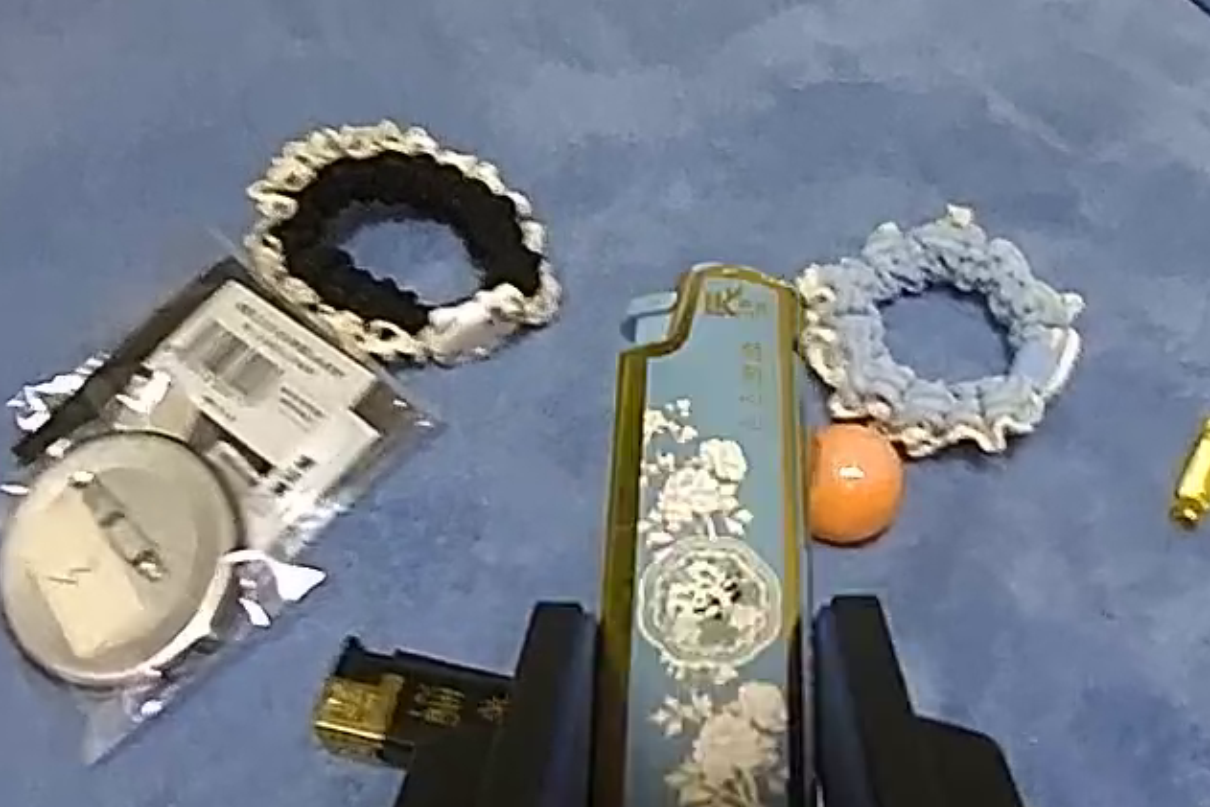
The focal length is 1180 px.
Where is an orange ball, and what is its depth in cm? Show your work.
Location: (856, 485)
Endpoints: (856, 422), (856, 547)
Size in the image = 547 - 422 = 125 px
Actual size: about 2.5 cm
Depth = focal length * actual size / size in the image = 1180 * 2.5 / 125 = 23.6 cm
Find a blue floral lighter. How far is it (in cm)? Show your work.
Location: (706, 581)
Endpoints: (601, 581), (808, 581)
Size in the image = 808 - 601 = 207 px
Actual size: about 2.2 cm
Depth = focal length * actual size / size in the image = 1180 * 2.2 / 207 = 12.5 cm
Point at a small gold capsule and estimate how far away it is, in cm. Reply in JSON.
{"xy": [1205, 470], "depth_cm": 25.4}
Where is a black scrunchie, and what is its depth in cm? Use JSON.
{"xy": [405, 265], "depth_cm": 27.8}
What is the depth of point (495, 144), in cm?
31.4
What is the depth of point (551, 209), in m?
0.300
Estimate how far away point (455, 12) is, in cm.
35.4
